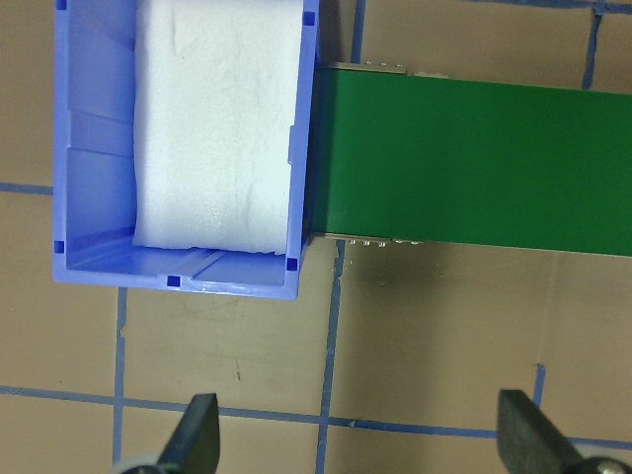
* **the point at (475, 89) camera distance:** 412 mm
* **further back: the point at (231, 144) or the point at (60, 403):** the point at (60, 403)
* **closer: the point at (218, 387) or the point at (446, 158):** the point at (446, 158)
* **estimated 3D distance, the point at (231, 144) to the point at (60, 403):** 369 mm
* **camera range to the point at (108, 142):** 422 mm
* **the point at (537, 52) depth (from camera):** 478 mm
* **the point at (475, 89) → the point at (218, 387) length:** 417 mm
